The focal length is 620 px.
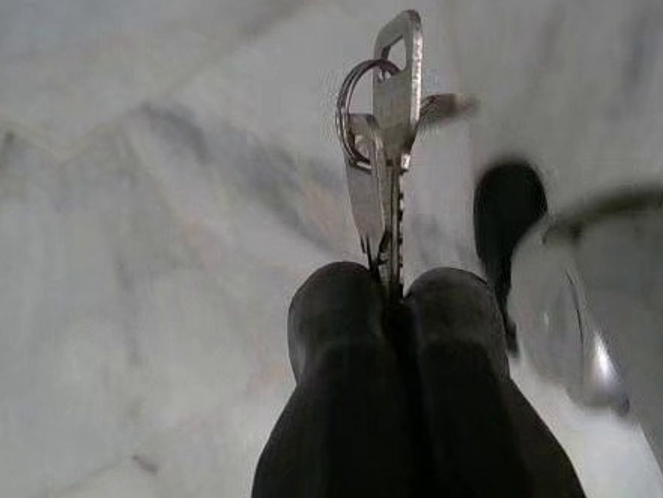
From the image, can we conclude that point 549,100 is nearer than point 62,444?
Yes

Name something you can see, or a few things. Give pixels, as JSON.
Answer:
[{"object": "ring", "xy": [342, 109]}]

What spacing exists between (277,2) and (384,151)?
570 mm

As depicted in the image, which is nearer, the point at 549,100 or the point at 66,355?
the point at 549,100

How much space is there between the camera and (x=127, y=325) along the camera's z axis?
26.74 inches

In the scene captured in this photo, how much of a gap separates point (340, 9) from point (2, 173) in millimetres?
407

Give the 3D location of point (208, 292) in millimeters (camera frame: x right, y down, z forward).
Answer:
(-133, 48, 661)

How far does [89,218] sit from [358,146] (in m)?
0.630

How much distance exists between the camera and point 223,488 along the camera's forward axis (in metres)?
0.687

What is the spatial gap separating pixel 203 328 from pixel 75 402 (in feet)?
0.608

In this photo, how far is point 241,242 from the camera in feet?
2.126

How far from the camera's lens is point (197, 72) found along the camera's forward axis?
63.5 cm

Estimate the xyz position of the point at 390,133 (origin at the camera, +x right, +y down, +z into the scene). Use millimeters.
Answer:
(9, -18, 95)

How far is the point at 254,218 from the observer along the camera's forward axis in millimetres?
643

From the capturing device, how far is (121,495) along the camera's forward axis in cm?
71.1

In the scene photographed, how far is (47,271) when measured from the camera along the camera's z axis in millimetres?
686

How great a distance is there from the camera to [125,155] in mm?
656
